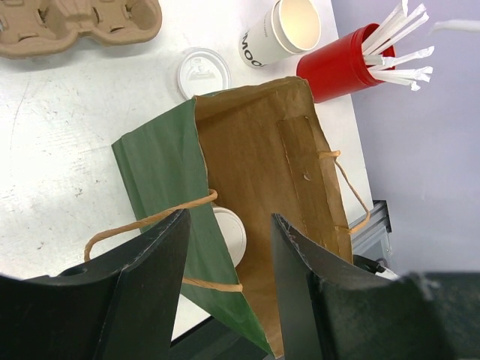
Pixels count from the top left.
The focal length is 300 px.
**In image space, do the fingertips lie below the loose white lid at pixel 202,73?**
yep

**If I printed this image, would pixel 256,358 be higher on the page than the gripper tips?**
nope

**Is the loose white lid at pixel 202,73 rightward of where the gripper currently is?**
nope

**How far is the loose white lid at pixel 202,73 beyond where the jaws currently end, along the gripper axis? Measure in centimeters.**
around 36.3 centimeters

